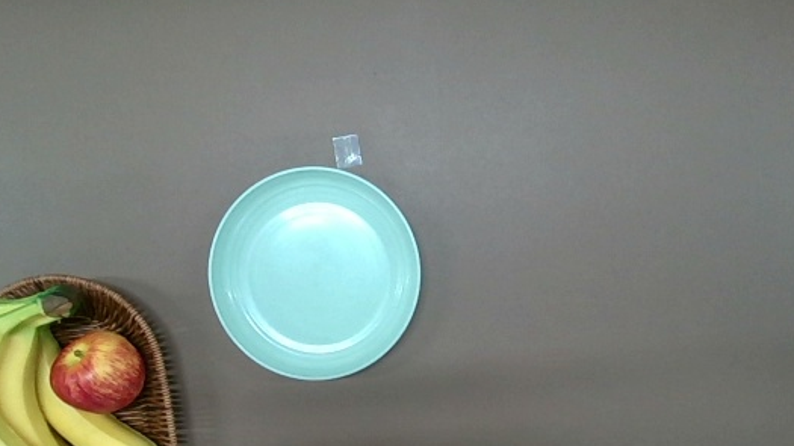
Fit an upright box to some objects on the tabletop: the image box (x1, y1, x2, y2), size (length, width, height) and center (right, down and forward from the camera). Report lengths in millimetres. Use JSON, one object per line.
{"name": "turquoise plate", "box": [209, 166, 420, 379], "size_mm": [193, 192, 21], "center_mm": [-77, 49, 554]}

